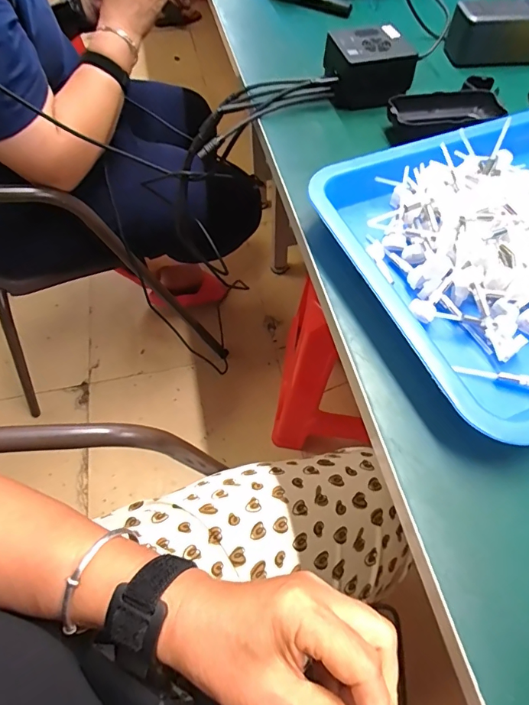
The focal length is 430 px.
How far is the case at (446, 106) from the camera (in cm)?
43.2
